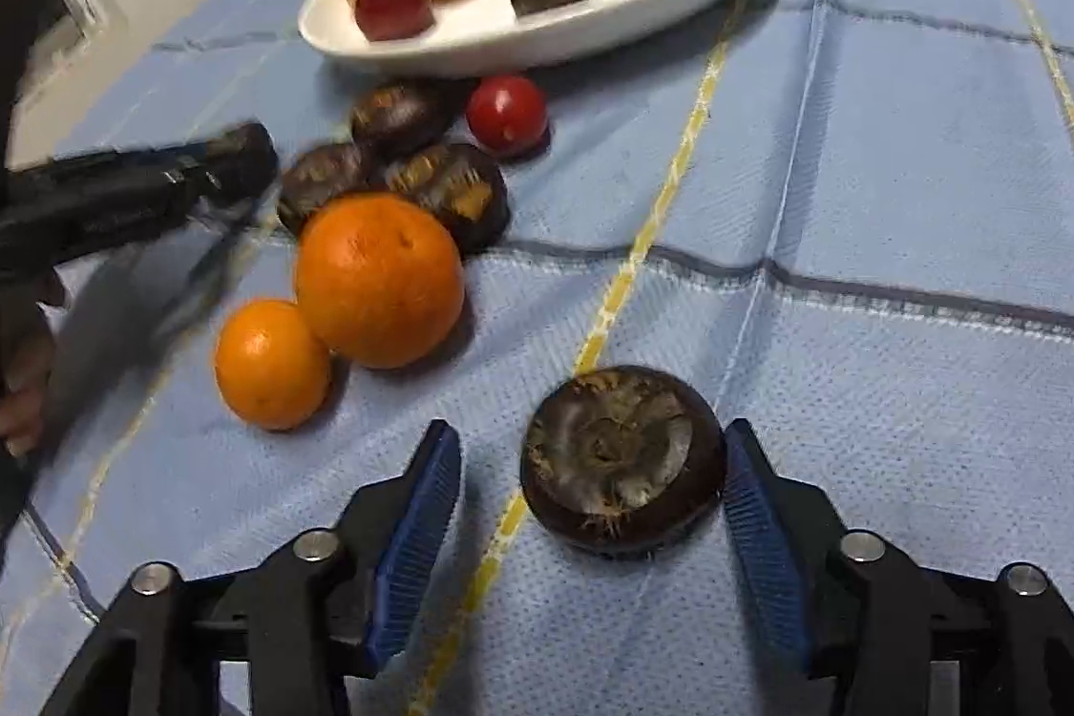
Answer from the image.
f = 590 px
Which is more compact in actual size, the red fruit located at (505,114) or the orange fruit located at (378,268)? red fruit
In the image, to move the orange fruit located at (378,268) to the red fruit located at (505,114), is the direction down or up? up
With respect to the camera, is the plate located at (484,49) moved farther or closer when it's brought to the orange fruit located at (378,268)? closer
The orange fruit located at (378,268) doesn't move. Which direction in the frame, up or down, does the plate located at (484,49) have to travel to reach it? down
